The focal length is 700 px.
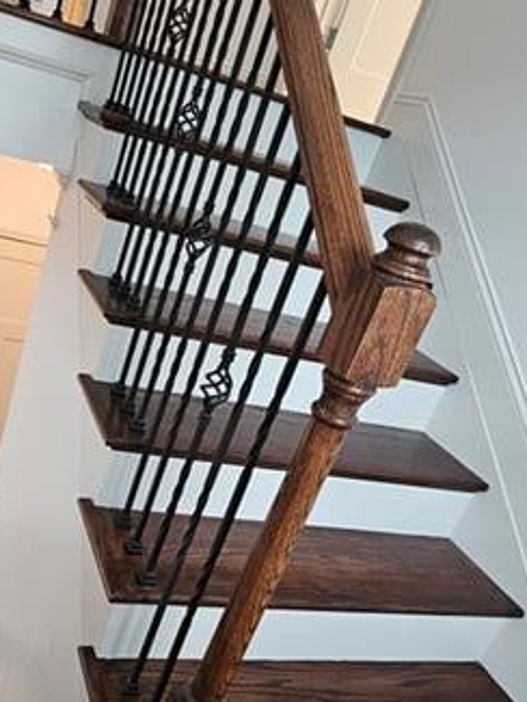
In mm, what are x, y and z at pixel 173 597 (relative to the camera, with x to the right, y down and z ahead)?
(-169, 447, 1240)

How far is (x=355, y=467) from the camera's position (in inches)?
63.8

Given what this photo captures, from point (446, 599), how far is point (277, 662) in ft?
1.27

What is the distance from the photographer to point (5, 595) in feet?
6.89

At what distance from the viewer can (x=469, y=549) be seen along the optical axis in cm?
180

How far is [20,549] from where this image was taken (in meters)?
1.97

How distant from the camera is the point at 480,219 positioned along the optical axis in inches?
78.2

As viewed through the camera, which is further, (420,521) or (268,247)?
(420,521)

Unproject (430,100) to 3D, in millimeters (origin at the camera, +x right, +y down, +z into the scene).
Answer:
(446, -708, 2170)

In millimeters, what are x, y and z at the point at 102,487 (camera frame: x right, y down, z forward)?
(-339, 283, 1399)

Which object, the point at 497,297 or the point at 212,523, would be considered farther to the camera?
the point at 497,297

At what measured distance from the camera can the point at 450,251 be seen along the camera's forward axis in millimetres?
2016

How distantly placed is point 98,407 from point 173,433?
307 mm

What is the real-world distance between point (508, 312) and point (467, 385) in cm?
20

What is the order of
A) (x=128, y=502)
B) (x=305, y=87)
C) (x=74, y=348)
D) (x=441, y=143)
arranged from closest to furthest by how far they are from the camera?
1. (x=305, y=87)
2. (x=128, y=502)
3. (x=74, y=348)
4. (x=441, y=143)

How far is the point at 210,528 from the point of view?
1.48 metres

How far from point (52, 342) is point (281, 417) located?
709mm

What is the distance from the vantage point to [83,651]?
1296 mm

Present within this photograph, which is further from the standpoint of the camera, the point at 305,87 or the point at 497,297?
the point at 497,297

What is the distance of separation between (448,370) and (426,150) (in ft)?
2.16

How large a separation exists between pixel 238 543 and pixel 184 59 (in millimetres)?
1096

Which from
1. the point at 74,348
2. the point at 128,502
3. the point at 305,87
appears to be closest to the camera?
the point at 305,87

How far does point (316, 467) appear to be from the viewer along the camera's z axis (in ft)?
2.82
